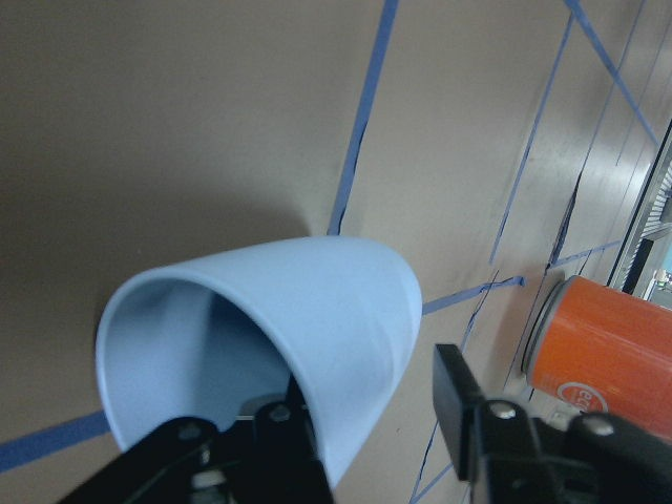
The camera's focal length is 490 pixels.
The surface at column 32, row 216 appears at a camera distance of 125 millimeters.
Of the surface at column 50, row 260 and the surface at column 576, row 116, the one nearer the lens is the surface at column 50, row 260.
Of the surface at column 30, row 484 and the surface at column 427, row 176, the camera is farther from the surface at column 427, row 176.
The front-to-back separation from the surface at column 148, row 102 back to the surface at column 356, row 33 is 58 millimeters.
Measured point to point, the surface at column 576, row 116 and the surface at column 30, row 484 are 518 millimeters apart.
